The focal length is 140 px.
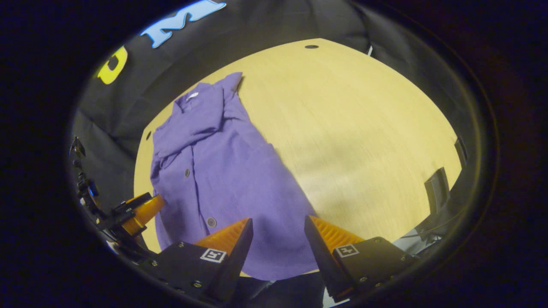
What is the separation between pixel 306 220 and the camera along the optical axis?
14.1 cm

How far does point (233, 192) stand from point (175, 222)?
0.163 metres

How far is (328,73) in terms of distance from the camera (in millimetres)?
249

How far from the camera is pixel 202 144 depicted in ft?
0.832

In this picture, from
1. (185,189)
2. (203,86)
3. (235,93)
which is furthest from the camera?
(203,86)

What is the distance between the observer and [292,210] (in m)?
0.156

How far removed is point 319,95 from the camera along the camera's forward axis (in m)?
0.229

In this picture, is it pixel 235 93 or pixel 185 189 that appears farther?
pixel 235 93

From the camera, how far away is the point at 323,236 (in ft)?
0.305

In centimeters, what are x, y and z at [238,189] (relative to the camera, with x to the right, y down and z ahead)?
(-5.4, 5.5, 19.5)

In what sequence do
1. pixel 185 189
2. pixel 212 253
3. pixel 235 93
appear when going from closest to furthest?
pixel 212 253, pixel 185 189, pixel 235 93

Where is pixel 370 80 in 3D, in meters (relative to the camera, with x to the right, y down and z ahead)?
(0.219, -0.201, 0.209)

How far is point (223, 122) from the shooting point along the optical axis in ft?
0.854

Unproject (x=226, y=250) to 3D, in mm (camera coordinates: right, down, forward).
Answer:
(-35, 77, 73)

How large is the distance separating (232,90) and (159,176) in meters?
0.320

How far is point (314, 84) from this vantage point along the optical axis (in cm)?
24.7

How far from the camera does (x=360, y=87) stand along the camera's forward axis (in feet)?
0.688

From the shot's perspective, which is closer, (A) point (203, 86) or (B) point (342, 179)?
(B) point (342, 179)

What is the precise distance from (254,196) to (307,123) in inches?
5.95

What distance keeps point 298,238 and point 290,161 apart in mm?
120

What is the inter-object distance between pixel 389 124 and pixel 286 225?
0.785 feet

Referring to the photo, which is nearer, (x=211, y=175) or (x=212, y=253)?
(x=212, y=253)
